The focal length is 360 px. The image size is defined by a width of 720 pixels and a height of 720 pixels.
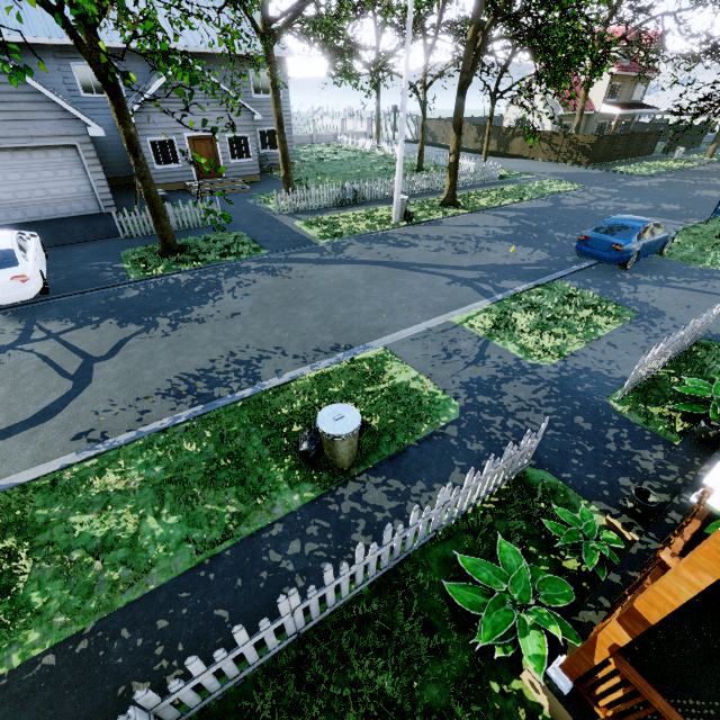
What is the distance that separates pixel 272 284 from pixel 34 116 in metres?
10.5

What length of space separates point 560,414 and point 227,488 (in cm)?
602

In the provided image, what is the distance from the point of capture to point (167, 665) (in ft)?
12.4

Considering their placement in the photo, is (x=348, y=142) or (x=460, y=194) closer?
(x=460, y=194)

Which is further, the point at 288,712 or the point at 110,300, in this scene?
the point at 110,300

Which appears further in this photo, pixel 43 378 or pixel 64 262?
pixel 64 262

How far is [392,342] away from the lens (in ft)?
29.1

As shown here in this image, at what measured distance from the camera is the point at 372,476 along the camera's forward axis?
5.65 metres

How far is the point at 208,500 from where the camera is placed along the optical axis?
533 cm

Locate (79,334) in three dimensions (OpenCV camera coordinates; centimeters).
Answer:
(-697, -63, 894)

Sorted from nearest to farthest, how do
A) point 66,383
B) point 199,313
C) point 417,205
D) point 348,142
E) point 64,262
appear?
point 66,383, point 199,313, point 64,262, point 417,205, point 348,142

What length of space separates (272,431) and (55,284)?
9.75 metres

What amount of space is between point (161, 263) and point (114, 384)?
256 inches

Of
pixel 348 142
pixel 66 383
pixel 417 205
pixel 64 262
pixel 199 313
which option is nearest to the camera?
pixel 66 383

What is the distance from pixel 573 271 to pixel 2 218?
20807 millimetres

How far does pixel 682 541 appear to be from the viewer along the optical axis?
11.4ft

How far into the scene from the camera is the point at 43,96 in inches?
487

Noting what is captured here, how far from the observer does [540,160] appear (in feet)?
107

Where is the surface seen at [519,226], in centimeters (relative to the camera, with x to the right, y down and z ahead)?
(730, -612, 1652)

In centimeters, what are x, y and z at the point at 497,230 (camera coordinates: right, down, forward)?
(615, -580, 1608)

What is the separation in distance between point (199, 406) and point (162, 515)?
233 cm

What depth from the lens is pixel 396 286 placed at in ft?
37.3

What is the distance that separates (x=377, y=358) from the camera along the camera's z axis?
8328mm
